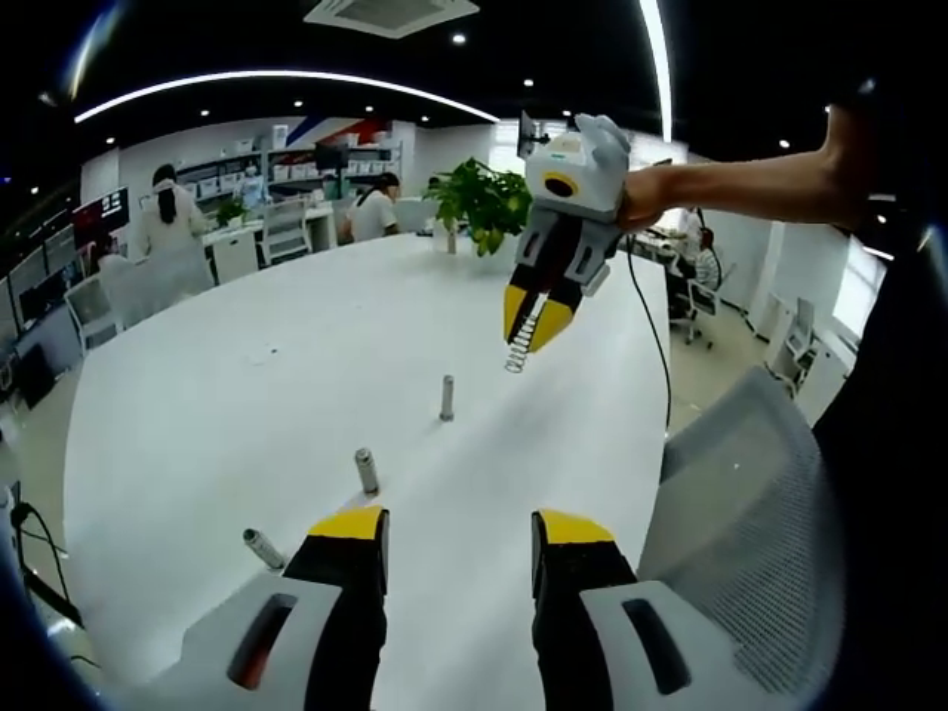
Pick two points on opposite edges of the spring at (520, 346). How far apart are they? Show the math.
Real span ~ 5.3 cm
Endpoints: (512, 372), (529, 317)
Span in pixels = sqrt((529 - 512)**2 + (372 - 317)**2) = 58 px
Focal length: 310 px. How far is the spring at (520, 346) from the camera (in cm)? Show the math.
Depth = focal length * real span / span in pixels = 310 * 5.3 / 58 = 28.3 cm
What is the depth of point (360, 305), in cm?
63.5
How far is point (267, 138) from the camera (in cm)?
349.4
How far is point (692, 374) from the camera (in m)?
2.089
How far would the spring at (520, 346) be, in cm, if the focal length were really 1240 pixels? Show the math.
Depth = focal length * real span / span in pixels = 1240 * 5.3 / 58 = 113.3 cm
